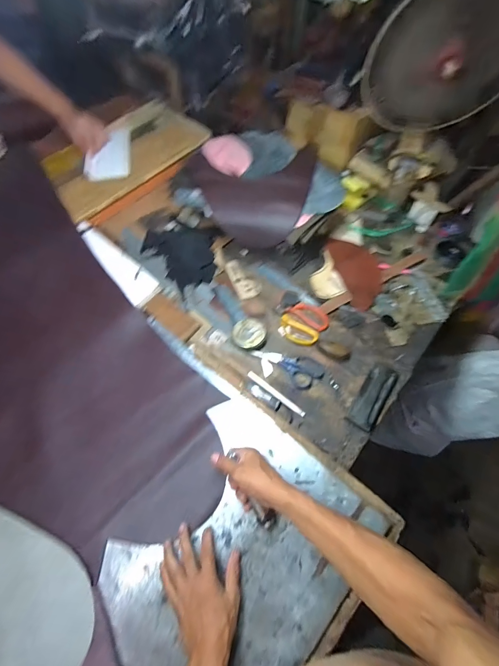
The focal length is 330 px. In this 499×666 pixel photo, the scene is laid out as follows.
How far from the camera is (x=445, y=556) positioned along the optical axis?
1.269 meters

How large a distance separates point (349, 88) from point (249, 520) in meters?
1.083

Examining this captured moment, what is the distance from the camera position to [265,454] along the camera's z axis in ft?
1.977

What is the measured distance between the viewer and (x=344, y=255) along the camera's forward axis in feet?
2.906

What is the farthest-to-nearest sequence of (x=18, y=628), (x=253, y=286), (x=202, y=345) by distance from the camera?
(x=253, y=286)
(x=202, y=345)
(x=18, y=628)

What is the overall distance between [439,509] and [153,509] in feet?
4.220

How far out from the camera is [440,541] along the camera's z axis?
1299mm

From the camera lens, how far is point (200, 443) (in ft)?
2.039

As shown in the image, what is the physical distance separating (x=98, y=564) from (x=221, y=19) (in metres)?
1.567

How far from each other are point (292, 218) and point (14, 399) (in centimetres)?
73.5

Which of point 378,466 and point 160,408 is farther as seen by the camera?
point 378,466

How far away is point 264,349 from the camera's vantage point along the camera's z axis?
73.6cm

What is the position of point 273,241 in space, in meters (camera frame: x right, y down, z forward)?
(0.060, -0.227, 0.809)

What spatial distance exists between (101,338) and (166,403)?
0.214 metres

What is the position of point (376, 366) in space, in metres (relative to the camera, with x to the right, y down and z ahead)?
(0.273, 0.073, 0.704)

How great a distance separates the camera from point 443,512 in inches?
52.31

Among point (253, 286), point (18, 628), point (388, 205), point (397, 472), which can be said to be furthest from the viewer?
point (397, 472)

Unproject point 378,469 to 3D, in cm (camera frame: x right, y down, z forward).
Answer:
(58.8, 62.3, 149.5)

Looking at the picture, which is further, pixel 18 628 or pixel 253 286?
pixel 253 286

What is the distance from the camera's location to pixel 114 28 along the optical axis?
136.9cm

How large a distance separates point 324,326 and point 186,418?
368 mm

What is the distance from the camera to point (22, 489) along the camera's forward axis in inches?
22.90

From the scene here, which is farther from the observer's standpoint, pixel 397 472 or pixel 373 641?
pixel 397 472
